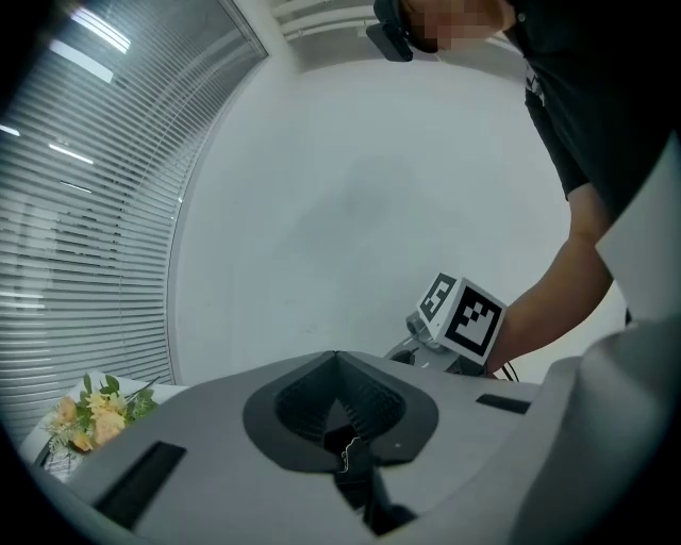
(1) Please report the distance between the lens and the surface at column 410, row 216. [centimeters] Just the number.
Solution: 47.2
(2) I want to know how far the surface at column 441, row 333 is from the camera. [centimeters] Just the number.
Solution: 12.5
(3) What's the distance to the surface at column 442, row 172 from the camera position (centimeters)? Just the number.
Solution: 44.6
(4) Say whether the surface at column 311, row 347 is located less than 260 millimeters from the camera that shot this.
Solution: no
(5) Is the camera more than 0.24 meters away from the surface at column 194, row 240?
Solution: yes
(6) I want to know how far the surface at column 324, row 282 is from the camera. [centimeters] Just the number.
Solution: 53.7
